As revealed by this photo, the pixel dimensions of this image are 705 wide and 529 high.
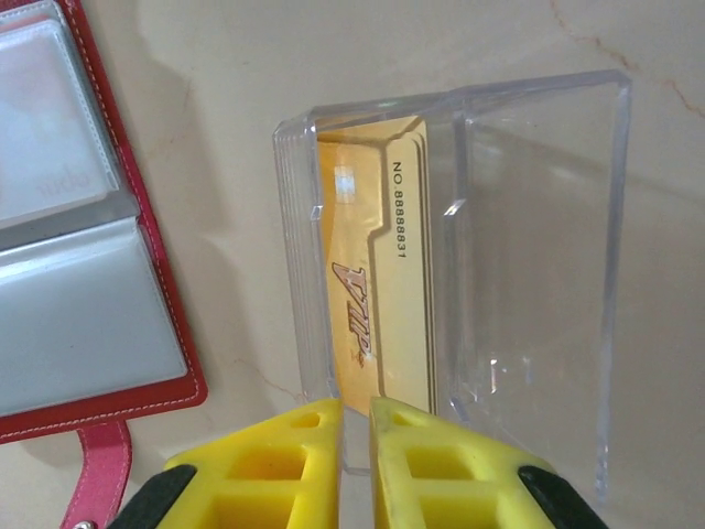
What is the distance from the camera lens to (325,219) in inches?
5.27

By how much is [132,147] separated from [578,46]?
155 mm

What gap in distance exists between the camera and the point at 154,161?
0.503 ft

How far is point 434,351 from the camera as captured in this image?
0.11 meters

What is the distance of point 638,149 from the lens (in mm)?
145

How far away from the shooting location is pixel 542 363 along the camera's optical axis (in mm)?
165

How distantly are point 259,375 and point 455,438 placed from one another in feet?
0.37

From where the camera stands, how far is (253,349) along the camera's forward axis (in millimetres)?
168

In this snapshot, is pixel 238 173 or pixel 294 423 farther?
pixel 238 173

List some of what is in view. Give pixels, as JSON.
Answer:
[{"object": "clear tray", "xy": [529, 254]}]

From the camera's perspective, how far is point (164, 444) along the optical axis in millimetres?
180

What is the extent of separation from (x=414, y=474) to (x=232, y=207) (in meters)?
0.12

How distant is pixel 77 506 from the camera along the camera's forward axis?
165mm

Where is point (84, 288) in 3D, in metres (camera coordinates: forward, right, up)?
(0.155, -0.096, -0.009)

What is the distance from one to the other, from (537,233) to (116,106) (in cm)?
15.4

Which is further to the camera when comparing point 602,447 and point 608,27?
point 602,447

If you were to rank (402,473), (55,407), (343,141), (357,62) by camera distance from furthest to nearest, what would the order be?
(55,407)
(357,62)
(343,141)
(402,473)

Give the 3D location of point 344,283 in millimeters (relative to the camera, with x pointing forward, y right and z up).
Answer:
(133, -2, -6)
